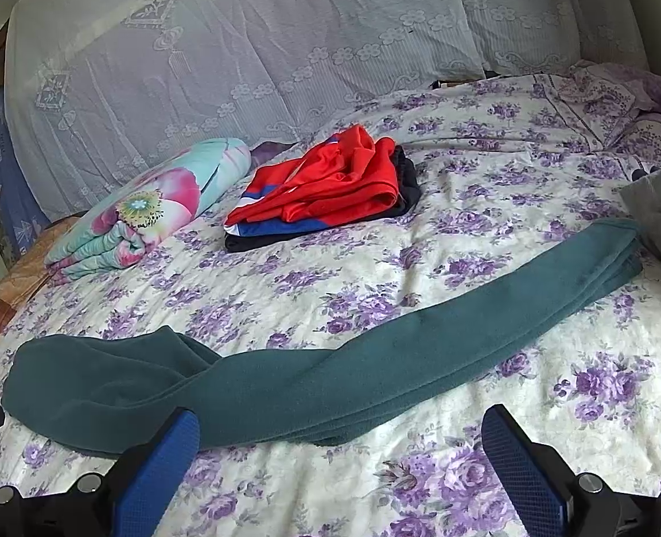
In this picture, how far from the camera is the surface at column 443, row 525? 0.118 meters
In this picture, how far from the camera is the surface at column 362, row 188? 0.407 meters
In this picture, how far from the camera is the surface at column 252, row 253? 0.452 meters
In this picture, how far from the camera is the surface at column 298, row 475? 0.161 meters
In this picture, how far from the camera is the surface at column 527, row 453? 0.074 meters
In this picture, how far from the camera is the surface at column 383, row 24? 0.607 meters
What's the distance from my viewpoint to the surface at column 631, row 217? 0.277 meters
